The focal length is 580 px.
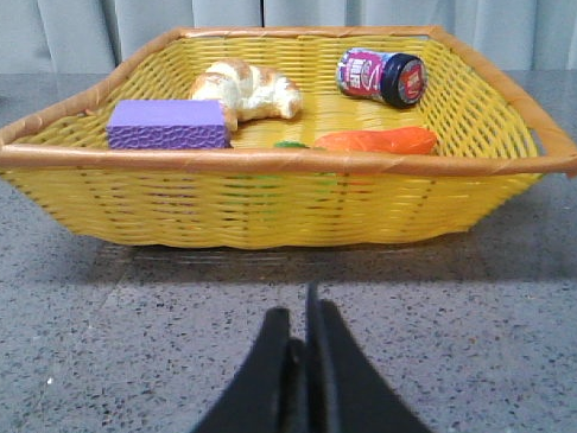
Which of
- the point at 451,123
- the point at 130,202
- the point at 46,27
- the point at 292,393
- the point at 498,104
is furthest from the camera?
the point at 46,27

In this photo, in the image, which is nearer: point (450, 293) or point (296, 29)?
point (450, 293)

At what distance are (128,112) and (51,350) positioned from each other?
5.31 inches

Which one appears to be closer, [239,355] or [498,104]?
[239,355]

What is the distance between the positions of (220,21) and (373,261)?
19.95 inches

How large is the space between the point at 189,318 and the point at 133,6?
0.57 meters

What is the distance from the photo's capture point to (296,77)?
1.963 feet

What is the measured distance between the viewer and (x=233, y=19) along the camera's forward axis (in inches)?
28.57

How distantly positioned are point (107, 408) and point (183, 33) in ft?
1.47

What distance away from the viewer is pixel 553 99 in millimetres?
607

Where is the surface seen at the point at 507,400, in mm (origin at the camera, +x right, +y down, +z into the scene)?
(84, 70, 229)

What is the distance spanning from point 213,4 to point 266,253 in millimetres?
488

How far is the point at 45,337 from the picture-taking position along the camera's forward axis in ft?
0.89

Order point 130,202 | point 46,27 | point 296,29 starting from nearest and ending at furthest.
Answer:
point 130,202 < point 296,29 < point 46,27

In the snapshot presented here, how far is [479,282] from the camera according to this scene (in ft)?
0.98

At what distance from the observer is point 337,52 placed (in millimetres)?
594

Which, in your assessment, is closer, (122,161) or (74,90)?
(122,161)

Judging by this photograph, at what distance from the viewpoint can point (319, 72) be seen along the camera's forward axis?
59.7 cm

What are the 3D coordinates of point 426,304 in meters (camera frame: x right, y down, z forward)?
(0.067, 0.042, 0.285)

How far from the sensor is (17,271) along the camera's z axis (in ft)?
1.06

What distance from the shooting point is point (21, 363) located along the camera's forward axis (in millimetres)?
256

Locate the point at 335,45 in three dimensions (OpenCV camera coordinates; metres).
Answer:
(0.048, -0.175, 0.593)

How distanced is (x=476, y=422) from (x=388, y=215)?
0.10m
